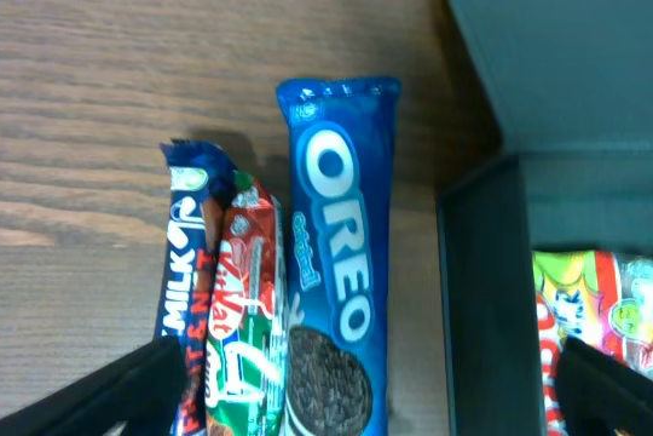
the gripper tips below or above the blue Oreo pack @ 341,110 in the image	below
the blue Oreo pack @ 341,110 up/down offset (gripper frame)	4 centimetres up
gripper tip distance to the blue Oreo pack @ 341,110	11 centimetres
